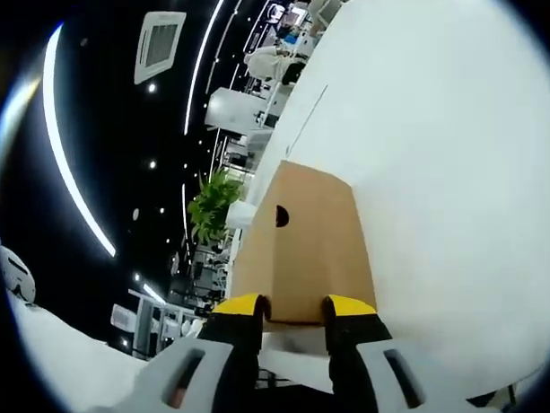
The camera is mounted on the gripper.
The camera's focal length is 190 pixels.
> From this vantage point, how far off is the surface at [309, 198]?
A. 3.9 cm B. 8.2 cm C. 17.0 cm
C.
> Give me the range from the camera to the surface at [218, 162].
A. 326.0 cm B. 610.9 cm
B.
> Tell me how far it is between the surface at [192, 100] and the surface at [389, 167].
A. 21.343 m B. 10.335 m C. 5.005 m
C.
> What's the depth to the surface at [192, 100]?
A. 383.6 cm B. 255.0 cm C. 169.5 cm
A.
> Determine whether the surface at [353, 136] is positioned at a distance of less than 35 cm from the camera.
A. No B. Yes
B.
